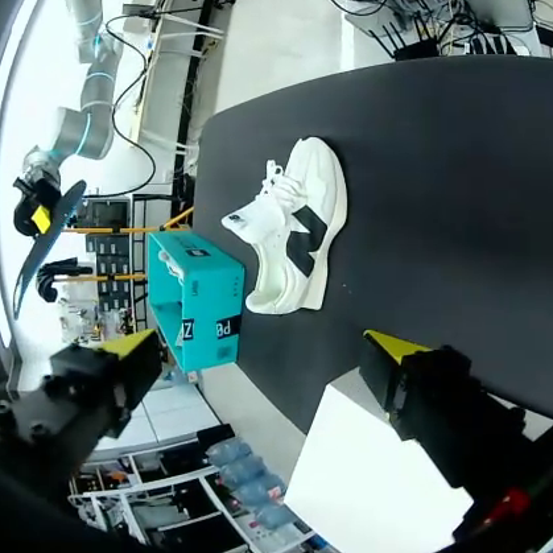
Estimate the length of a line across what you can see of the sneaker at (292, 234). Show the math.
True span ~ 25.3 cm
Edges: (271, 162), (315, 308)
Span in pixels = sqrt((315 - 271)**2 + (308 - 162)**2) = 152 px
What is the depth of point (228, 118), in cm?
73.7
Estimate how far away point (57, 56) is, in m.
2.10
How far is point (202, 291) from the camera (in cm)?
61.5
